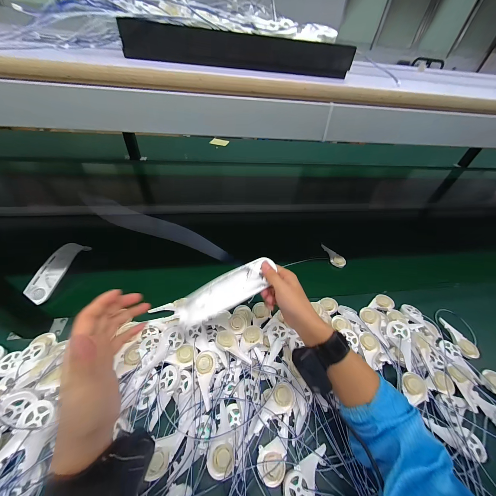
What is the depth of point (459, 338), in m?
0.49
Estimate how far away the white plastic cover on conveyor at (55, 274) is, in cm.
55.1
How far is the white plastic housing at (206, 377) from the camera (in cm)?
38.7
